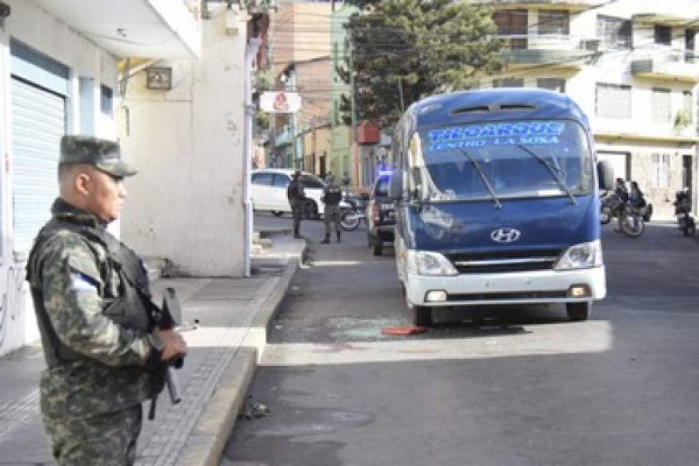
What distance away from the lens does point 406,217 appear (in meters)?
10.7

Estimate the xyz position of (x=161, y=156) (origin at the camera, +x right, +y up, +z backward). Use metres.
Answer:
(-3.07, 1.25, -15.13)

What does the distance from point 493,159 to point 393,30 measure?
2745cm

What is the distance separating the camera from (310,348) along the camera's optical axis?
9.93m

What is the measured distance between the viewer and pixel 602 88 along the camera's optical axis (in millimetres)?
45531

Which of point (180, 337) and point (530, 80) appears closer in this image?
point (180, 337)

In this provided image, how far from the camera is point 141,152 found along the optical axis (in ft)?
49.6

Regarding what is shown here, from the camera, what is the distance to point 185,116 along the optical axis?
49.5 feet

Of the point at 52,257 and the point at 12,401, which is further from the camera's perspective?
the point at 12,401

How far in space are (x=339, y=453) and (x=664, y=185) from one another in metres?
44.3

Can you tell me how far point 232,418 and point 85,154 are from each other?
12.2 ft

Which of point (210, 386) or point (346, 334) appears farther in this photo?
point (346, 334)

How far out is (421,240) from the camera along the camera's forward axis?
10180mm

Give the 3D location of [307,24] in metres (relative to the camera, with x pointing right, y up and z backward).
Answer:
(-3.34, 16.55, -73.56)

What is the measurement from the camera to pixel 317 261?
20328 millimetres

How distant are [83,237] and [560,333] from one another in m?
7.90

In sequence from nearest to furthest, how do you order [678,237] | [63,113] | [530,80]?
[63,113] → [678,237] → [530,80]

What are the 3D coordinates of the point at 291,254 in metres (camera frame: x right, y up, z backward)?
(-1.23, -0.45, -19.69)

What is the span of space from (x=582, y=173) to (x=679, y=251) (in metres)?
12.2

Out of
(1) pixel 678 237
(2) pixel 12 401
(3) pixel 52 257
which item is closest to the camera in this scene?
(3) pixel 52 257

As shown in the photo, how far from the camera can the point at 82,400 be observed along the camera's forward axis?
10.4ft

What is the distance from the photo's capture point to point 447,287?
33.0ft

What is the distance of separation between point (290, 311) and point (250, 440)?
6.47 m
